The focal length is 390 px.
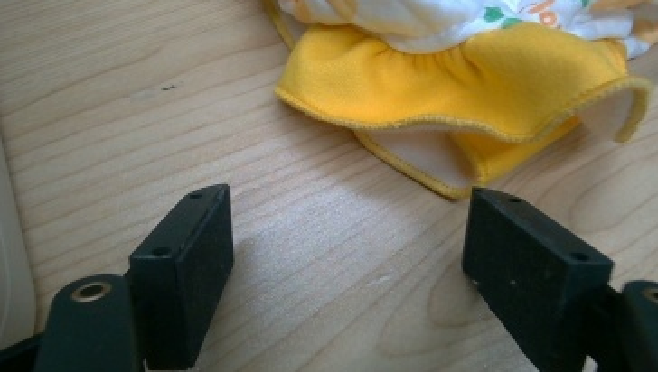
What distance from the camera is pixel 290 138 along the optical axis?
0.416ft

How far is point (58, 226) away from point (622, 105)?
0.486 feet

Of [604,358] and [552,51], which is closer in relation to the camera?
[604,358]

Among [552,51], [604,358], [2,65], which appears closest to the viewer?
[604,358]

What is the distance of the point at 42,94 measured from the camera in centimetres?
13.2

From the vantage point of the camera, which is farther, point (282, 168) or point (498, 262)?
point (282, 168)

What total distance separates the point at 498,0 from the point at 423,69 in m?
0.033

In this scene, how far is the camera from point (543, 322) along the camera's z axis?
6.9 cm

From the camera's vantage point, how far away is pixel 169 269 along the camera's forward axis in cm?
6.2

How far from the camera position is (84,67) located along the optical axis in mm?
139

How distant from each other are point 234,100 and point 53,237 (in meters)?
0.069

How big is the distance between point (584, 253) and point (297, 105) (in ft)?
0.264

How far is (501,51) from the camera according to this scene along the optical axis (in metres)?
0.101

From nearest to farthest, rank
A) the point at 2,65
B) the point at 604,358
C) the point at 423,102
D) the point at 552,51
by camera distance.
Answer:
the point at 604,358, the point at 552,51, the point at 423,102, the point at 2,65

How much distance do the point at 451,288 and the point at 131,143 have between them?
0.346 feet

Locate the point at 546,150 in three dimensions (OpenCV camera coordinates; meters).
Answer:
(0.070, -0.011, 0.129)

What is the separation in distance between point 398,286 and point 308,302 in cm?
2.4

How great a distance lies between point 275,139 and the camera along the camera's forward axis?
4.96 inches

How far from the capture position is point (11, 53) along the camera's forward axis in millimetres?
141

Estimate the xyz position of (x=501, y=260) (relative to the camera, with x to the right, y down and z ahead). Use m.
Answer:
(0.034, 0.015, 0.080)

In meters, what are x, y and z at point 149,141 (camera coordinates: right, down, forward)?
(-0.058, -0.014, 0.124)

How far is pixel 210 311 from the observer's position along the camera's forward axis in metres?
0.075

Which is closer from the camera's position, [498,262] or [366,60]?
[498,262]
